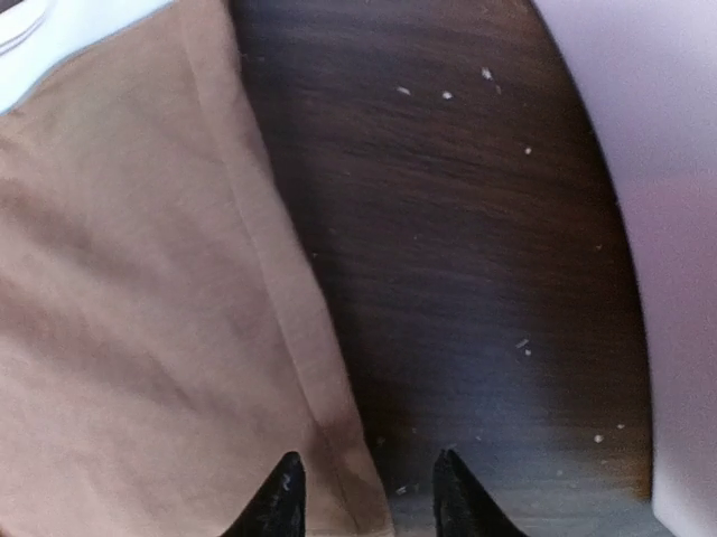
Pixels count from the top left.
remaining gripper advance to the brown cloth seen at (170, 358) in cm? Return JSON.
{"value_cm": 1.3}
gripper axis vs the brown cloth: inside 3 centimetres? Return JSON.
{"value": false}
